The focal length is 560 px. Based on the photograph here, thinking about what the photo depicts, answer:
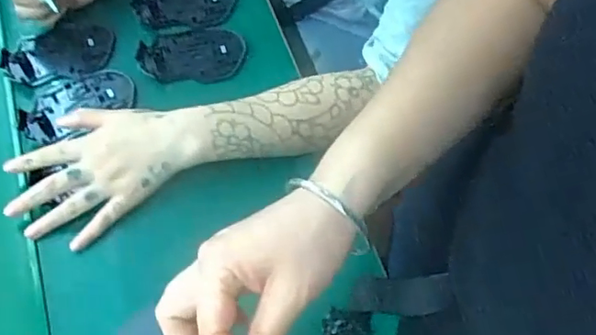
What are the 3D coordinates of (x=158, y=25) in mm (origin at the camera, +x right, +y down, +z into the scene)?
(-161, -164, 651)

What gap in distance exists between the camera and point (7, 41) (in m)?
0.624

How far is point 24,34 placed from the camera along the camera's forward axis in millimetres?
631

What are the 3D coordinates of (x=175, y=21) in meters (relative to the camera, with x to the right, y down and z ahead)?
(-0.142, -0.170, 0.657)

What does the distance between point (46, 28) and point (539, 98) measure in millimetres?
549

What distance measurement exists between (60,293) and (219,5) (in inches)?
14.59

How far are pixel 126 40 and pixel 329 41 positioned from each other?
33.4 cm

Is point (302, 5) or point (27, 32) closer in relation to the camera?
point (27, 32)

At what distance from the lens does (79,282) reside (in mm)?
503

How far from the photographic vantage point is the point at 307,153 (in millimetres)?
563

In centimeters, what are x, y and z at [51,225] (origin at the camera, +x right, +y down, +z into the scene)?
(-22.6, 5.3, 51.3)

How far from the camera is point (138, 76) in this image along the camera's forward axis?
1.991 ft

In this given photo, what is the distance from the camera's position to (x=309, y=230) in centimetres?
30.0

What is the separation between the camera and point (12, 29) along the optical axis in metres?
0.634

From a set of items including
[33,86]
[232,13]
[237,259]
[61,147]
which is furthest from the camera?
[232,13]

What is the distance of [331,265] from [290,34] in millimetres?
631

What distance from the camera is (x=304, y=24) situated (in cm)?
86.4

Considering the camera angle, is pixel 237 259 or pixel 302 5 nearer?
pixel 237 259

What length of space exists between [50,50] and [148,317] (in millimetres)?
328

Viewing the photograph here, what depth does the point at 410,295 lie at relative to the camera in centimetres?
34.5

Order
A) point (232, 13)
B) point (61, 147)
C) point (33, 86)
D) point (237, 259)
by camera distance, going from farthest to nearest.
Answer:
point (232, 13) → point (33, 86) → point (61, 147) → point (237, 259)

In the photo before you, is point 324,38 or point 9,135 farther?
point 324,38

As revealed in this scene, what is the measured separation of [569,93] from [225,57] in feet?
1.431
